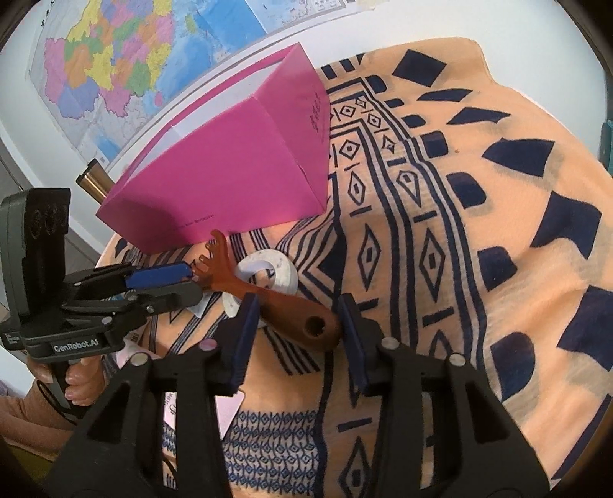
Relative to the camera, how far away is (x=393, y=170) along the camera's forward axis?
0.174m

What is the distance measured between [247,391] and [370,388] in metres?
0.088

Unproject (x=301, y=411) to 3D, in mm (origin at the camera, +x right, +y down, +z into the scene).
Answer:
(2, 88, 99)

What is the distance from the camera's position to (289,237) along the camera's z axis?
0.181 metres

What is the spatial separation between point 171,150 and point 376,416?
202 millimetres

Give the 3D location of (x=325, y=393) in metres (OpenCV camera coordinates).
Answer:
(0.014, 0.077, 0.101)

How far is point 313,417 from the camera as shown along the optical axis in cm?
9.2

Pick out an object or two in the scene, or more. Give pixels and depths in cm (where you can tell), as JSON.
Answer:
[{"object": "wall map", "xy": [127, 65]}, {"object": "box", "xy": [238, 169], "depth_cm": 15.7}]

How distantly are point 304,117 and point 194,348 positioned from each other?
0.610 feet

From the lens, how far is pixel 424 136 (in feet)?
0.569

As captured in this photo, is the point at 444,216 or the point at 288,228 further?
the point at 288,228

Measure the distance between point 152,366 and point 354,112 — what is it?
0.325 meters

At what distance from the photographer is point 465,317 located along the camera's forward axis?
85 mm

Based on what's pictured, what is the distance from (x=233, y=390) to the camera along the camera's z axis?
0.065 metres

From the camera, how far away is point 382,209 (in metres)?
0.150

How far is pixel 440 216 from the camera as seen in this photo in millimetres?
132

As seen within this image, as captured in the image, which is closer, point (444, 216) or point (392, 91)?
point (444, 216)
